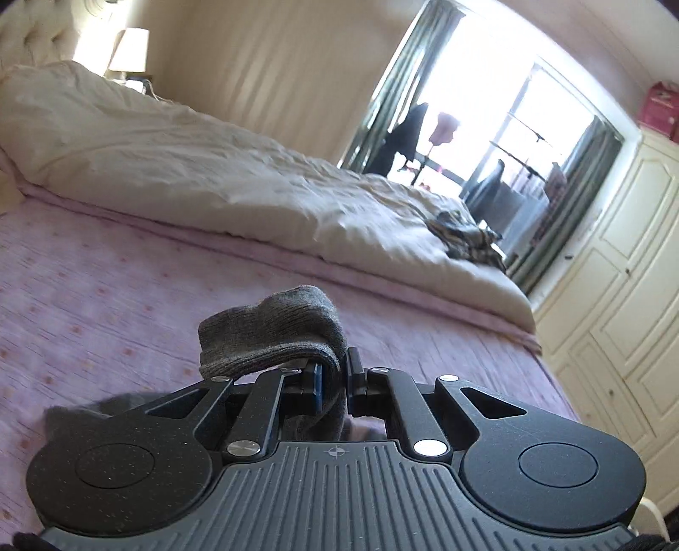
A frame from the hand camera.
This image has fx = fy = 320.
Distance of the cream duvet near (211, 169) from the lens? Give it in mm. 621 millimetres.
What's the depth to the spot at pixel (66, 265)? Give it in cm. 35.7 centimetres.
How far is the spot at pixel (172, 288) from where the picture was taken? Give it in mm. 444 millimetres.
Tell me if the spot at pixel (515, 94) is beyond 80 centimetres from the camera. Yes.
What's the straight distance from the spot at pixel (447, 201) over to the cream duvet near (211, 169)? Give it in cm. 108.0 centimetres.
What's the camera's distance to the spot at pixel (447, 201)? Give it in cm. 136.2 centimetres.
